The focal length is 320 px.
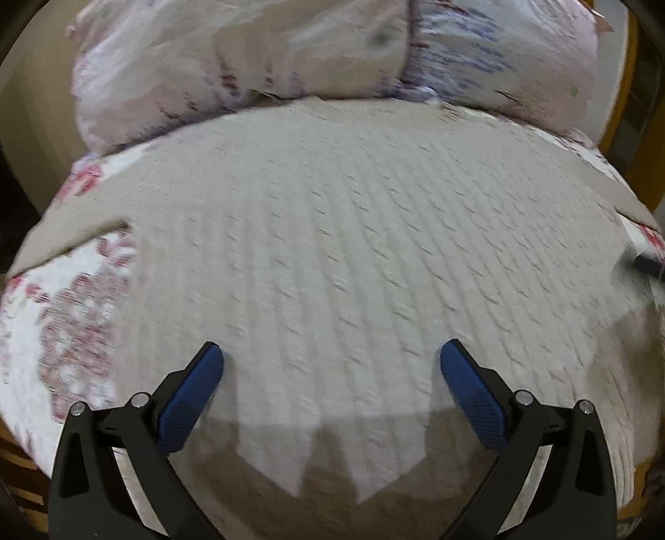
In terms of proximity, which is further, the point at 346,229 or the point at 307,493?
the point at 346,229

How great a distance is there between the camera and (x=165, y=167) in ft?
0.855

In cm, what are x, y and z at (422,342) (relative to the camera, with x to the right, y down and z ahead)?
(4.4, 3.5, 13.5)

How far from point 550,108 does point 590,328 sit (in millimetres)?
448

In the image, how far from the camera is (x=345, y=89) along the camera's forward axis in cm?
34.5

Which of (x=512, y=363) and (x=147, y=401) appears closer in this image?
(x=147, y=401)

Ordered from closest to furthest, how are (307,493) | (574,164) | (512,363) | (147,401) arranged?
(147,401)
(307,493)
(512,363)
(574,164)

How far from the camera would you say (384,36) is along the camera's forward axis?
29.4 centimetres

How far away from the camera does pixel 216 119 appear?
12.96 inches

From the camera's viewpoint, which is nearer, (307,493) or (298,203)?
(307,493)

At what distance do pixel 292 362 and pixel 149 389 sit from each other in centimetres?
8.0

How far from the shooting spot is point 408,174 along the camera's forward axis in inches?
8.92

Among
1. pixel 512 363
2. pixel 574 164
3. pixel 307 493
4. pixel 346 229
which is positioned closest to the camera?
pixel 307 493

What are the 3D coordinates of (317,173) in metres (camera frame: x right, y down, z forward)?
(-0.012, -0.078, 0.228)

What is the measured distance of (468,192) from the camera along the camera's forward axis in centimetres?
21.3

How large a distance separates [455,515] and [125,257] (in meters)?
0.257

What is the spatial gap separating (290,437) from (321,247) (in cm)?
10.9

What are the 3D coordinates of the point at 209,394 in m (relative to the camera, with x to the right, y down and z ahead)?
(-0.046, 0.045, 0.094)

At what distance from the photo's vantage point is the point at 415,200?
0.204 m

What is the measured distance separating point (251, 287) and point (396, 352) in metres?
0.086

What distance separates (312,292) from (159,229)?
0.138m

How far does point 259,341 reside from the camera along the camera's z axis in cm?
13.8

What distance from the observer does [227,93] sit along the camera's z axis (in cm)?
31.9
